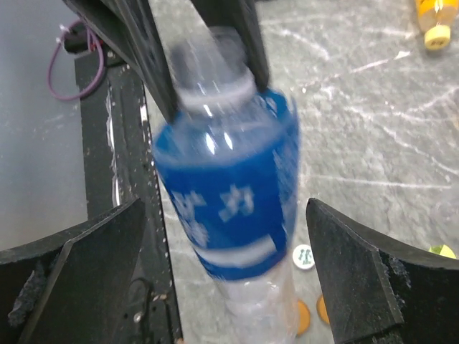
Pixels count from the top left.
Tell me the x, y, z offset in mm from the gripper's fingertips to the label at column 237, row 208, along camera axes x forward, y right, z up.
-47, 6, 5
